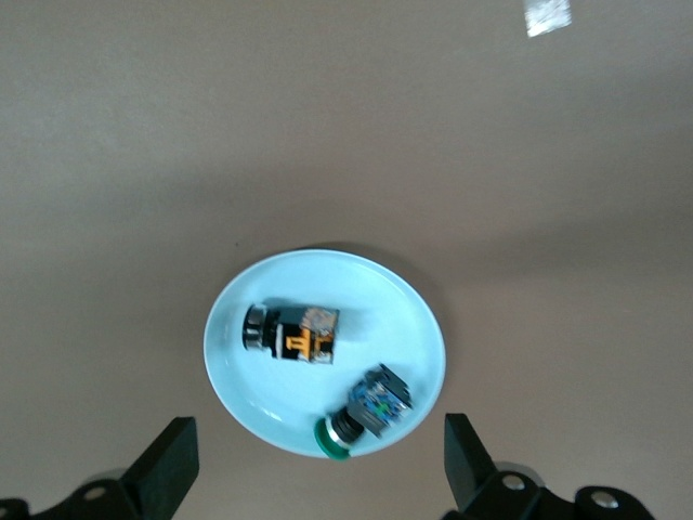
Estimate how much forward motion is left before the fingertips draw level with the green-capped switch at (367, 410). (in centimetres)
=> That'd be 15 cm.
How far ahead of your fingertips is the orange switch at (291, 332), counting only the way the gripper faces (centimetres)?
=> Approx. 13 cm.
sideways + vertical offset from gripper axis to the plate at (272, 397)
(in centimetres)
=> To line the gripper up with the plate at (272, 397) in its own frame, it should move 5 cm left and 6 cm down.
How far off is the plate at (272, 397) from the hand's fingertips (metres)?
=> Around 0.20 m, I'd say.
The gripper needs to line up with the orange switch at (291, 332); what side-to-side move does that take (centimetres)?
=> That's 3 cm left.
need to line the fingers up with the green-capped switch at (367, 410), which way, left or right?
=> Right, I think.
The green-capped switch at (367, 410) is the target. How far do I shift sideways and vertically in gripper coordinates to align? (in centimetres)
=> The gripper should go 2 cm right and 6 cm down.
